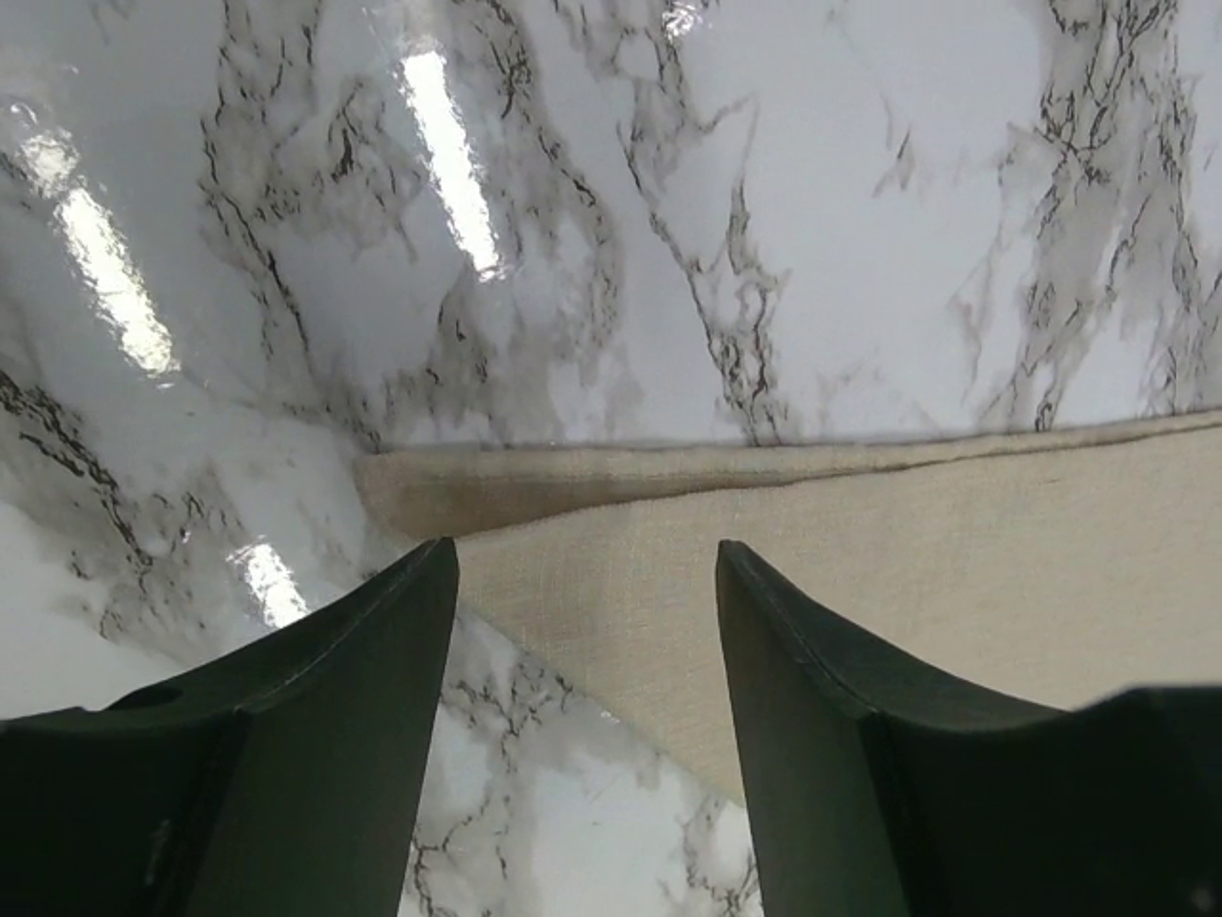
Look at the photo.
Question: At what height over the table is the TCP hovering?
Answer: about 48 mm

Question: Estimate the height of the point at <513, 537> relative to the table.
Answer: about 0 mm

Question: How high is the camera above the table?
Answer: about 176 mm

